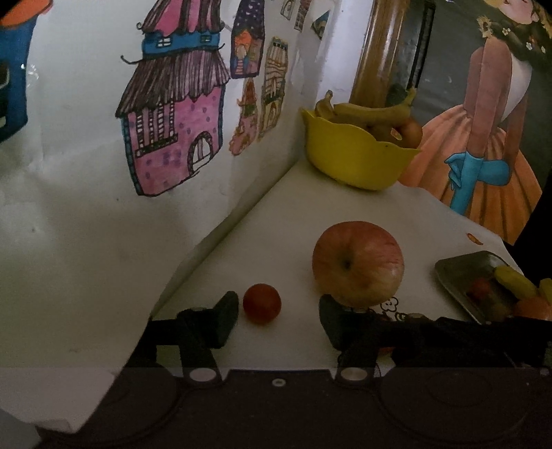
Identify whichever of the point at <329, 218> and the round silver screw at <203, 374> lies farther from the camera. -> Farther: the point at <329, 218>
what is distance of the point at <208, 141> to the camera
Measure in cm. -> Maybe 14.6 centimeters.
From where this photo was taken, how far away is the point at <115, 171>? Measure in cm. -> Depth: 8.9 centimeters.
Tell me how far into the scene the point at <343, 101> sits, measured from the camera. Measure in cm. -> The depth is 48.9 centimeters.
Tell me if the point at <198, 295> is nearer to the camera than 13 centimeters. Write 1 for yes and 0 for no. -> 0
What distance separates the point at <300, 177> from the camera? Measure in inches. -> 15.7 inches.
